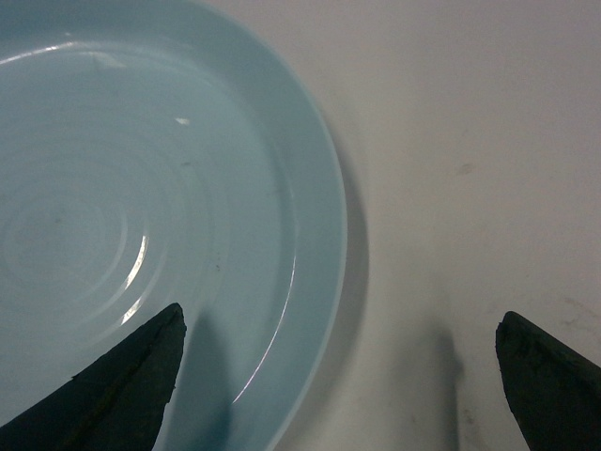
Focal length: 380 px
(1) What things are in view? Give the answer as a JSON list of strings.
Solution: ["pale blue round dish", "light-coloured surface", "two dark gripper fingers"]
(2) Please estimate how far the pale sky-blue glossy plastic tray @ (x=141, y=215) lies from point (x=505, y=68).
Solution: 146 millimetres
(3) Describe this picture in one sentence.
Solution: A glossy pale blue round dish, like a plate, sits partly in view on a light-coloured surface, with two dark gripper fingers at the bottom of the picture.
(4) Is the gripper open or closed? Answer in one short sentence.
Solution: The gripper is open.
